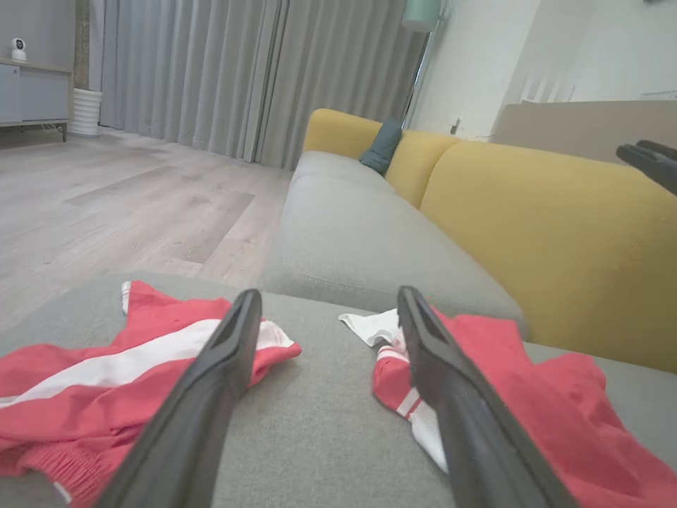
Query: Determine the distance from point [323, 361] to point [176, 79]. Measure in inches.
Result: roughly 151.6 in
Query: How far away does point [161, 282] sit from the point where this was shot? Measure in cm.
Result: roughly 44.0 cm
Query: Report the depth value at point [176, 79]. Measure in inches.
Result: roughly 132.0 in
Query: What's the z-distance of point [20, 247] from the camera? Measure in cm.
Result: roughly 105.1 cm
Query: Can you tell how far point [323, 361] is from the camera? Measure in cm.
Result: roughly 34.4 cm
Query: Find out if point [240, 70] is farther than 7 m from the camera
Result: no
